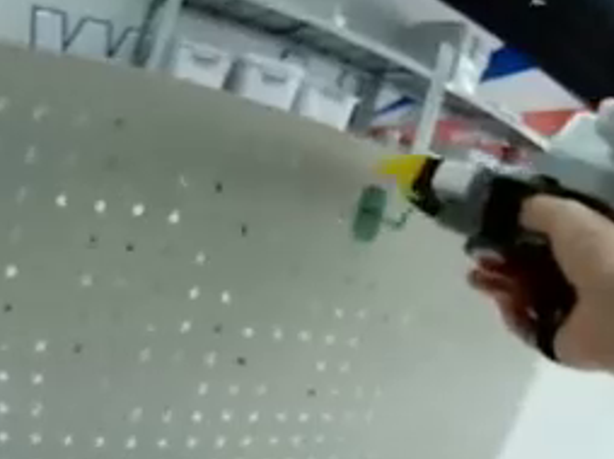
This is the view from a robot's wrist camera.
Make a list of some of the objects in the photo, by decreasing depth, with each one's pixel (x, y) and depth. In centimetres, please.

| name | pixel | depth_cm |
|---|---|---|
| white storage bin | [322, 105] | 232.4 |
| white storage bin | [264, 80] | 214.9 |
| white storage bin | [194, 61] | 200.3 |

